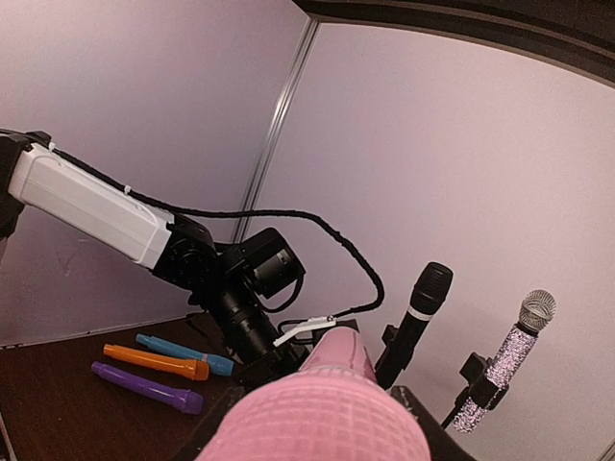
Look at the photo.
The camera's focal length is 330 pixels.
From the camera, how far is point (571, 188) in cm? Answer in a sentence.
It's roughly 53.9 cm from the lens.
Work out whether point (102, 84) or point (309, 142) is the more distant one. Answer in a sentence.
Point (309, 142) is further.
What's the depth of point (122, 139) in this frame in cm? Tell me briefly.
Around 58.0 cm.
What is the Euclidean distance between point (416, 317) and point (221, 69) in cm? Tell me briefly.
Roughly 68.3 cm.
